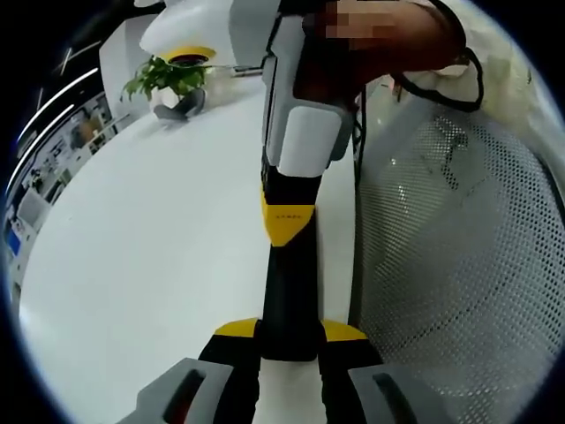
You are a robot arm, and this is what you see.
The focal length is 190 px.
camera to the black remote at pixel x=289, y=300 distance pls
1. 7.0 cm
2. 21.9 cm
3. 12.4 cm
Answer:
3
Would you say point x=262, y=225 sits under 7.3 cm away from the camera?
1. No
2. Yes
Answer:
1
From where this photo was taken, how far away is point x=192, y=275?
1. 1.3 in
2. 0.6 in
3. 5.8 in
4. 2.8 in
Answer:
3
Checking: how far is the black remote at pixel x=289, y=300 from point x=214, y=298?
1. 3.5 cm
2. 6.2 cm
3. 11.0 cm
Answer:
2
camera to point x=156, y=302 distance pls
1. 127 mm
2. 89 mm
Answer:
1
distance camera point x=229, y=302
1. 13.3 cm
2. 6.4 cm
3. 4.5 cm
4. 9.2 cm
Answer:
1
